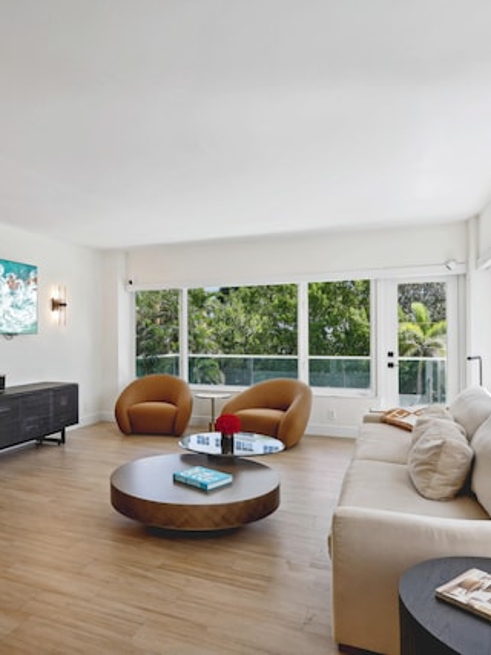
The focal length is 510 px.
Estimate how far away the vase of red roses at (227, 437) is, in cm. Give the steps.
Opposite edges: (227, 413), (227, 455)
Actual size ~ 31.2 cm
Apparent size = 455 - 413 = 42 px
Distance = focal length * actual size / apparent size = 510 * 31.2 / 42 = 378.9 cm
